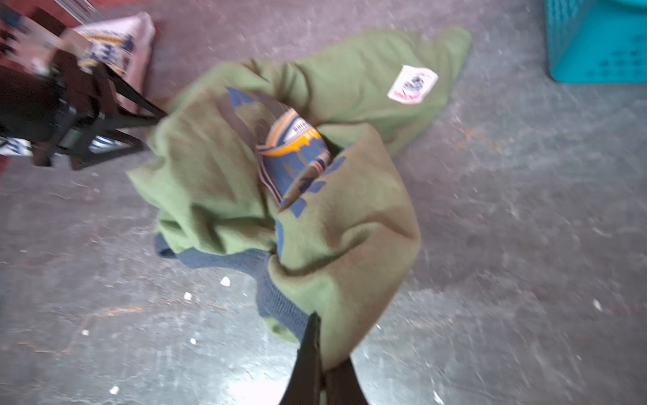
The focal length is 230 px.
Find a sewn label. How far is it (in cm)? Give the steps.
Position in the image: (414, 83)
Edge pixels: (403, 103), (422, 67)
Apparent size = √((422 - 403)² + (103 - 67)²) = 41 px
Physical size ≈ 4.6 cm
Depth = focal length × physical size / apparent size = 230 × 4.6 / 41 = 25.8 cm
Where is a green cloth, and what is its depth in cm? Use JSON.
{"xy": [194, 173], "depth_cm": 18.1}
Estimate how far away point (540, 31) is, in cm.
24.8
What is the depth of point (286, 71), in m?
0.258
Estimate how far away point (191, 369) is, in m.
0.230
